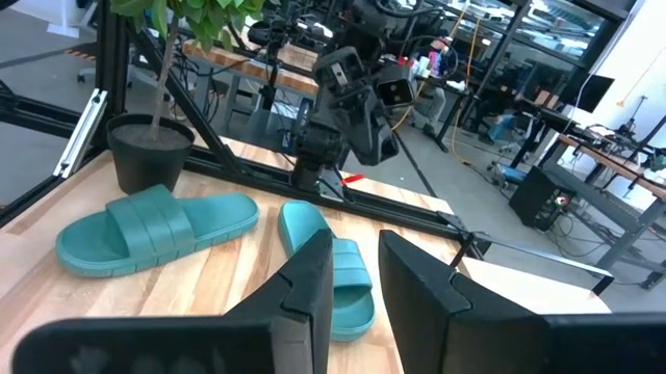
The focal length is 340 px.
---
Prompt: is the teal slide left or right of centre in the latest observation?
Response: left

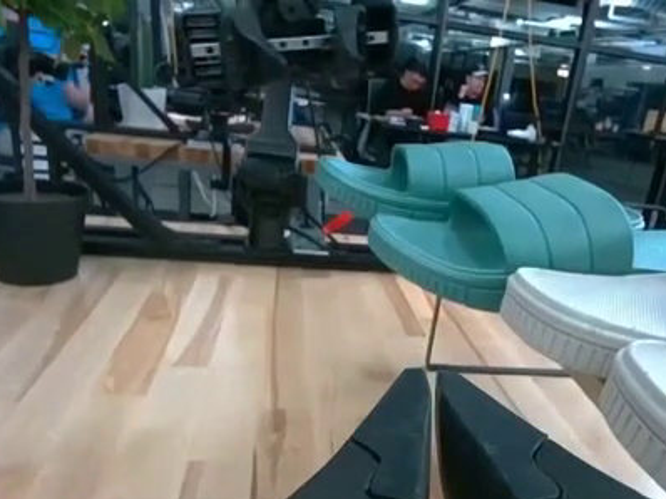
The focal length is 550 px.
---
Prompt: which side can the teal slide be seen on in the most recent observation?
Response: right

